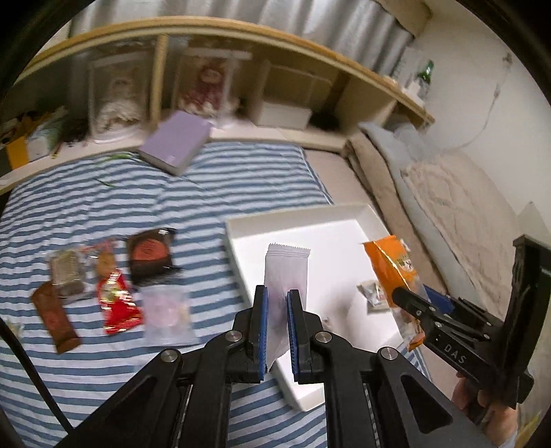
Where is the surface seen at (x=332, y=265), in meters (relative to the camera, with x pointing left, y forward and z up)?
(-0.098, 0.364, -0.046)

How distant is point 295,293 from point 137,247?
0.238m

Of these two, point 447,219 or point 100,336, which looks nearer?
point 100,336

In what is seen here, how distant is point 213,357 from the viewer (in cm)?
6.3

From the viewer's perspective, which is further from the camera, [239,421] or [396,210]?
[396,210]

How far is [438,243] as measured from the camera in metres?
0.409

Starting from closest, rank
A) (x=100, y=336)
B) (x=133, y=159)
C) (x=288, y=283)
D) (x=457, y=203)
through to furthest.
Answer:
(x=288, y=283)
(x=100, y=336)
(x=133, y=159)
(x=457, y=203)

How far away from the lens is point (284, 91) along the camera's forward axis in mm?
518

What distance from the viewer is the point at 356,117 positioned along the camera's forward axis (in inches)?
26.85

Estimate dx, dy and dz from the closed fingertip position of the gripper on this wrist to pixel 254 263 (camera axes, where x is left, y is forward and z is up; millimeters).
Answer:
(29, 187, 0)

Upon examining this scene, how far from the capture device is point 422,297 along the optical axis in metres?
0.178

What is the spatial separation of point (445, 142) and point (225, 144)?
87.8 centimetres

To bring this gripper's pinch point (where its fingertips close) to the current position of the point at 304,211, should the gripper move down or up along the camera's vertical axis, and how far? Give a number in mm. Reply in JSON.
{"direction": "up", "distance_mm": 78}

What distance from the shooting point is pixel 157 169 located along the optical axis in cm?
34.3

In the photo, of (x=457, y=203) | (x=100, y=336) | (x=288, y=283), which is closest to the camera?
(x=288, y=283)

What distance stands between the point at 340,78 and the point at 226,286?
79.7cm

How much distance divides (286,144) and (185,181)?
0.912 feet

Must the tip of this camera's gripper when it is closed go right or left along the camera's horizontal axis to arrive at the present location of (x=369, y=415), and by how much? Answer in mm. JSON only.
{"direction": "right", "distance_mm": 25}

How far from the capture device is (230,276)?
0.297 metres

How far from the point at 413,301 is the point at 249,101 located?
0.622 meters

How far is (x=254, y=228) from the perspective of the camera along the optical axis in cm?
32.7

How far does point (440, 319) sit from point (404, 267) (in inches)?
2.99

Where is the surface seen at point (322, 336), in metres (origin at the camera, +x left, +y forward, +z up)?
(-0.018, 0.077, -0.037)

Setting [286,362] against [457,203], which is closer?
[286,362]

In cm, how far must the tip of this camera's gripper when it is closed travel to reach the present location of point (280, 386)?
17.0

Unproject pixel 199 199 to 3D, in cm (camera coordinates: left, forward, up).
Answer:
(12.6, 34.7, 6.6)

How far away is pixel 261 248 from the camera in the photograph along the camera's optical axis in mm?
334
